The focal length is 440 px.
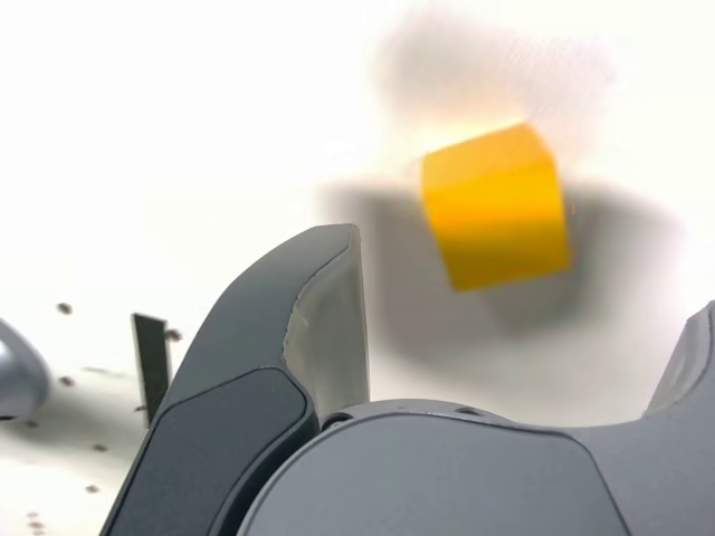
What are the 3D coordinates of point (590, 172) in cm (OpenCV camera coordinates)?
(8.9, -3.6, 16.3)

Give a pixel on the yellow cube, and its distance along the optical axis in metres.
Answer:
(494, 206), 0.127 metres

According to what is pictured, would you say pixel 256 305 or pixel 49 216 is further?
pixel 49 216

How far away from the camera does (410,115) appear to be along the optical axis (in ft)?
0.530

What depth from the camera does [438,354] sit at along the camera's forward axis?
0.224 m

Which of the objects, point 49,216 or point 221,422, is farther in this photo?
point 49,216

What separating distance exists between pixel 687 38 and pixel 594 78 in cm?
2.7

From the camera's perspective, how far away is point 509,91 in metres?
0.152

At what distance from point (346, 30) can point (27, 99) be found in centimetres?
13.8

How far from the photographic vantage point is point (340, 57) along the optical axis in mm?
154

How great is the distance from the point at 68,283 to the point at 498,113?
0.230 m

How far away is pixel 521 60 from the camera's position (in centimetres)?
14.7

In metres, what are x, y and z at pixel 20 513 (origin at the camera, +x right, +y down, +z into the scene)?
(-0.309, 0.227, 0.402)

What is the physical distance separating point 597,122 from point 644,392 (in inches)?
5.67

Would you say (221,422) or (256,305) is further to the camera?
(256,305)

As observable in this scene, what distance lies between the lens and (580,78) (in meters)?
0.147

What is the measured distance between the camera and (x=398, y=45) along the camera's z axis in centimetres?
15.0

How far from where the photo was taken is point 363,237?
0.633 feet
